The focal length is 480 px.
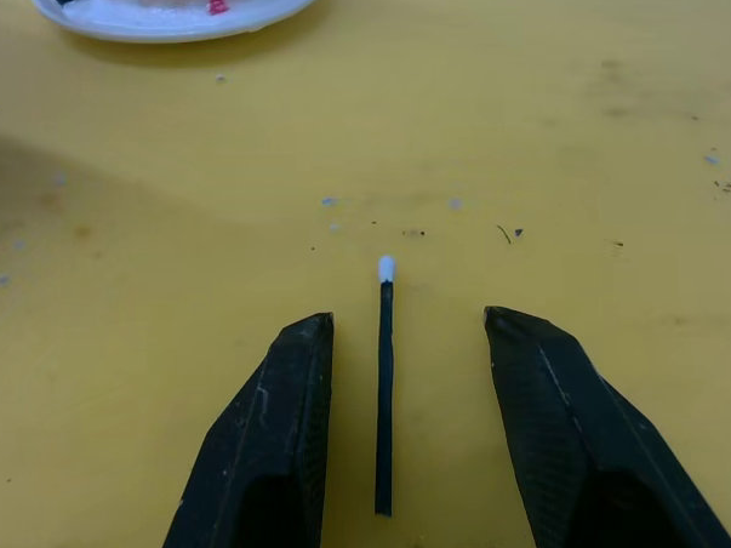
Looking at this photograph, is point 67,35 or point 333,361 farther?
point 67,35

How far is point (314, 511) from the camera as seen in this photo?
0.230 feet

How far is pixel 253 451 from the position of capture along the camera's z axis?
62 mm

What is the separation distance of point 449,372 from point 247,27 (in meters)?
0.149

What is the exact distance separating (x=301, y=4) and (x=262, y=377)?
170mm

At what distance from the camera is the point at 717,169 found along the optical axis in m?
0.157

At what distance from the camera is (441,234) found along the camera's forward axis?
12.9 centimetres

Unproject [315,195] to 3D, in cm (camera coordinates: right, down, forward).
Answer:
(-1.4, -2.2, 13.7)

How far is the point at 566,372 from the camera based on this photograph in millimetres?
72

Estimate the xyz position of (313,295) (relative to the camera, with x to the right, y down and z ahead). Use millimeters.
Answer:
(-12, 5, 114)

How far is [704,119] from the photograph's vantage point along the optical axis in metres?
0.177

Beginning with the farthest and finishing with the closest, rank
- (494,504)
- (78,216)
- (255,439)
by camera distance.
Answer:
(78,216) > (494,504) > (255,439)

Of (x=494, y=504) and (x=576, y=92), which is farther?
(x=576, y=92)

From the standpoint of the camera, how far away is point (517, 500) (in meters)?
0.085

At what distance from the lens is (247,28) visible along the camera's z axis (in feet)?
0.580

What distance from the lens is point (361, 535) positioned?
82 mm

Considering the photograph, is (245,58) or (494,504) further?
(245,58)

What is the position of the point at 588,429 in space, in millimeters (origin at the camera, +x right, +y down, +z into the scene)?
(30, 21, 64)

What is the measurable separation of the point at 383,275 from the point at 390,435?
3.9 centimetres

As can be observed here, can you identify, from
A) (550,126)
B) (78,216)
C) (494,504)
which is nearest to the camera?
(494,504)

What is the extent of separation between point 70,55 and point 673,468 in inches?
8.84

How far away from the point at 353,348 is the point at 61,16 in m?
0.173

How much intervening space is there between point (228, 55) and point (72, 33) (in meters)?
0.065
